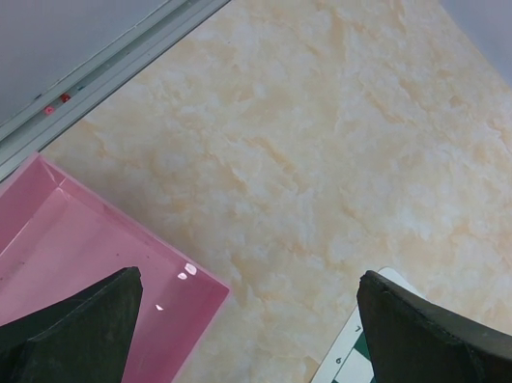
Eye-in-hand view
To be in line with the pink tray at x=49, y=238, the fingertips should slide 0.16 m to the left.
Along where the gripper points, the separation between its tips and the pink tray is 0.11 m.
